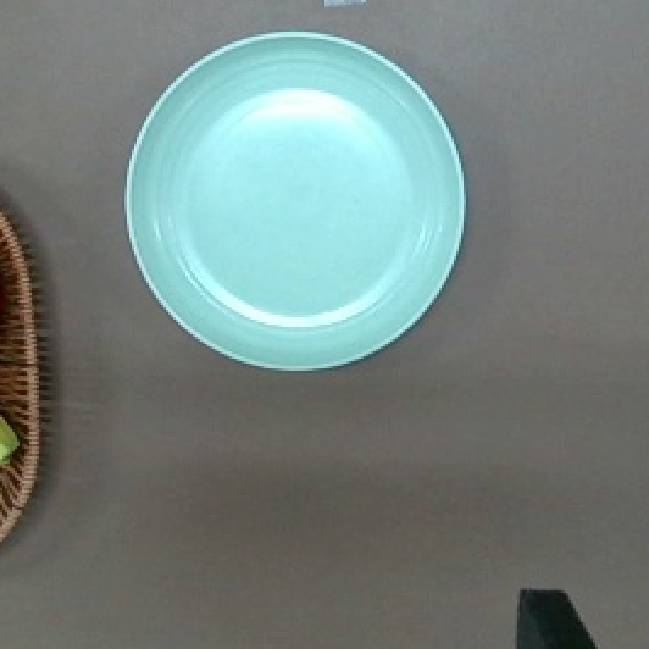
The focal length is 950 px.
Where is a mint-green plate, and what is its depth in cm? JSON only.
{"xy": [296, 191], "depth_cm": 56.7}
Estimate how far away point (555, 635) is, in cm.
13.2
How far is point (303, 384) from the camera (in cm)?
58.4
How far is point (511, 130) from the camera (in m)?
0.560
